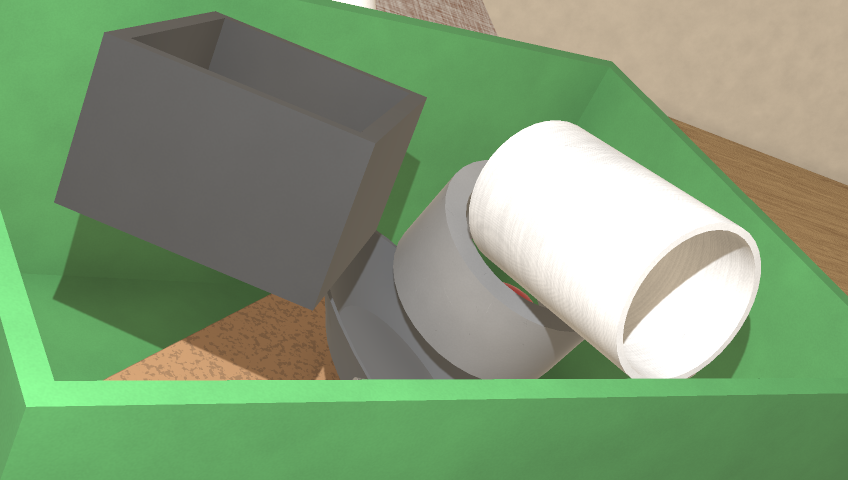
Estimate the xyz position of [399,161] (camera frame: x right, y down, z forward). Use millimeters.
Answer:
(-10, -33, 502)

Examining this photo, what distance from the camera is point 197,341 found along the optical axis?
1.758ft

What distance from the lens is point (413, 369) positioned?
0.553 metres

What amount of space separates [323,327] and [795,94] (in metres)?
3.201

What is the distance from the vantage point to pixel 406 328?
57.1 centimetres

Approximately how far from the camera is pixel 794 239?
10.350ft

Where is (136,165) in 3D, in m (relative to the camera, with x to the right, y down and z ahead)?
(-0.099, -0.026, 0.408)

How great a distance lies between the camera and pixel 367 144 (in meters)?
0.394

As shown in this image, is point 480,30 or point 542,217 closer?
point 542,217

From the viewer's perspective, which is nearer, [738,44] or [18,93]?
[18,93]

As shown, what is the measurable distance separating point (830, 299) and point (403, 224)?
0.236m

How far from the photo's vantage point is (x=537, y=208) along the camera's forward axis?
0.480 metres

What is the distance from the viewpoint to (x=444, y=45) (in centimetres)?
58.9

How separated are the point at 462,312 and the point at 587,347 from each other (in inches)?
5.57

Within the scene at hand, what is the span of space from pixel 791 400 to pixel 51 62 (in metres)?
0.329

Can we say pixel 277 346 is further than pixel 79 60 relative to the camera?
Yes

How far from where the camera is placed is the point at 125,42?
1.305 feet

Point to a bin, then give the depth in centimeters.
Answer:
[238, 151], 40.1 centimeters
